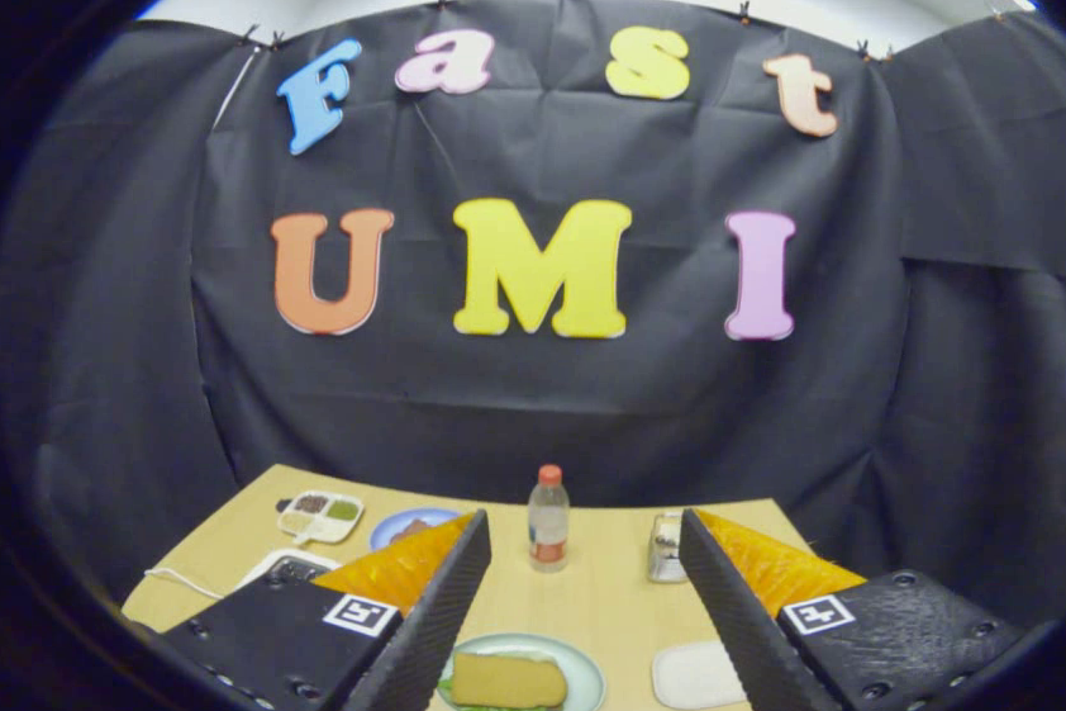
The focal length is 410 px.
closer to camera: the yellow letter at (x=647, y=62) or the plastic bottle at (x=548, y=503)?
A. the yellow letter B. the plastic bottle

B

